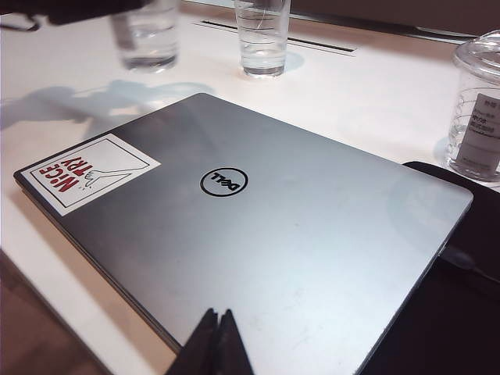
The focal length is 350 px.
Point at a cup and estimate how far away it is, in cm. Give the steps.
Pixel: (261, 19)
Endpoints: (239, 38), (287, 38)
Size in pixels = 287 - 239 = 48 px
Real size ≈ 6.8 cm
Distance from the camera = focal length × real size / size in pixels = 350 × 6.8 / 48 = 49.6 cm
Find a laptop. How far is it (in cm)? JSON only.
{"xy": [207, 203], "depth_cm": 27.3}
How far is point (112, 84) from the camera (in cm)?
52.3
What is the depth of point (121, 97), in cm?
48.9
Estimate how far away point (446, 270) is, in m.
0.24
